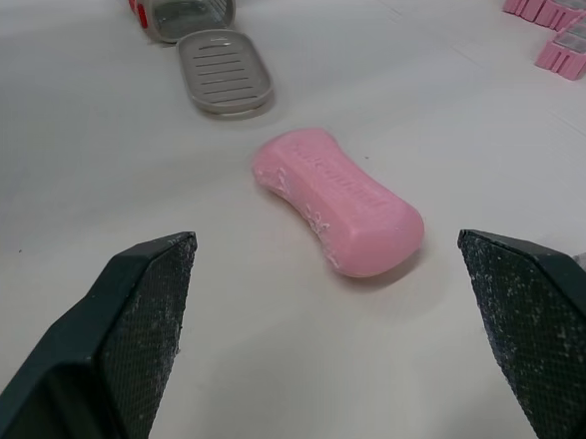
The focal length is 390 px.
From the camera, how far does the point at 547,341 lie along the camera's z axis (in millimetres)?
68

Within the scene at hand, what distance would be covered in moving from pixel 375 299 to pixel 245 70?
177 mm

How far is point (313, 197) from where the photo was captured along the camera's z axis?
6.56 inches

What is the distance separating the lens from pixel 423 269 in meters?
0.172

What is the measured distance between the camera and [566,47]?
0.290 meters

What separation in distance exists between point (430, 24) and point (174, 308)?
36.2 cm

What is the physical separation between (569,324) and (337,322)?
97 mm

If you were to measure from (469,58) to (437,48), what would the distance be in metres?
0.027

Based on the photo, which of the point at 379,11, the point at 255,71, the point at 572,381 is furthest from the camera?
the point at 379,11

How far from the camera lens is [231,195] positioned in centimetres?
19.9

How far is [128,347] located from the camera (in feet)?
0.207

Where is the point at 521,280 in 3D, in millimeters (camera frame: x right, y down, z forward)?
(45, 12, 76)

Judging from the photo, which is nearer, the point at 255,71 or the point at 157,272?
the point at 157,272

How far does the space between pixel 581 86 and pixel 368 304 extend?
262 mm

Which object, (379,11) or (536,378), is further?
(379,11)

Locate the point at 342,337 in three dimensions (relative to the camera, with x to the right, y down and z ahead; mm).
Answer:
(19, 45, 148)

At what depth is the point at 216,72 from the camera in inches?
10.03

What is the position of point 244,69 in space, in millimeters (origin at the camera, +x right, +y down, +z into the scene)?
(-33, -100, 258)

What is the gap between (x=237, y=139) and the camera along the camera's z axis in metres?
0.224

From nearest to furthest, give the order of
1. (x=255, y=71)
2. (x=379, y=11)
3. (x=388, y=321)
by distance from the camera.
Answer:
(x=388, y=321) → (x=255, y=71) → (x=379, y=11)

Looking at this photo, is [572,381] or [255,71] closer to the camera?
[572,381]

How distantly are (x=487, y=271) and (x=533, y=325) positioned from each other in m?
0.020

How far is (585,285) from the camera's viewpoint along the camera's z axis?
0.066 m
